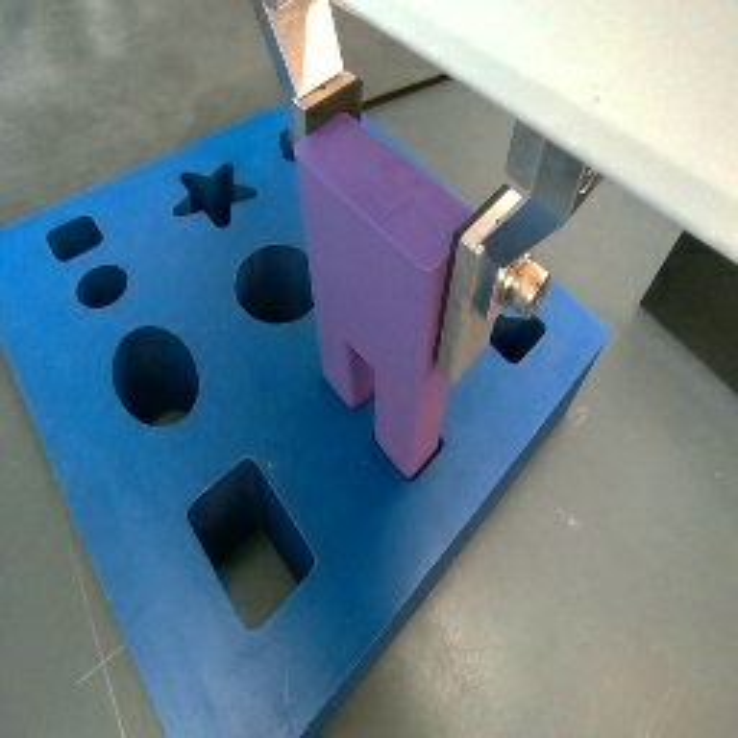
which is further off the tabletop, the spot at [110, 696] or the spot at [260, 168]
the spot at [260, 168]
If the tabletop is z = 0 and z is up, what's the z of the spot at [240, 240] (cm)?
5.0 cm
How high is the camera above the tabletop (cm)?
20.7 cm
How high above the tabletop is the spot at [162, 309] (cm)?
4.7 cm
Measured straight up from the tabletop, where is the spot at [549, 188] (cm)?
15.5 cm
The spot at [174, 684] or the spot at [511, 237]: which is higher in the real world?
the spot at [511, 237]
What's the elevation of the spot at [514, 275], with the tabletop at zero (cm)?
13.4 cm
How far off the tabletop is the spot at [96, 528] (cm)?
5.0 cm
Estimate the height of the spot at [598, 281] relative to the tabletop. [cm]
0.0 cm
